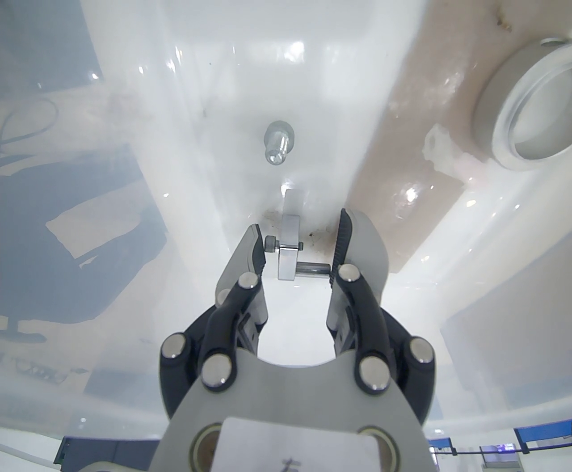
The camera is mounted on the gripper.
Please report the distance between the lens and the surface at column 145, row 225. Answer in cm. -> 12.7 centimetres
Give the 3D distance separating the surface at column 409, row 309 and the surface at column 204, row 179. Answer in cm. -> 22.9 centimetres
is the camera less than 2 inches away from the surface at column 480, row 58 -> nope
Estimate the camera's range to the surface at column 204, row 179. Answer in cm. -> 10.6 centimetres
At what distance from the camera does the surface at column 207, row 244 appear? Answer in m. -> 0.141 metres
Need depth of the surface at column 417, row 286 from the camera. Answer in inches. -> 7.4 inches
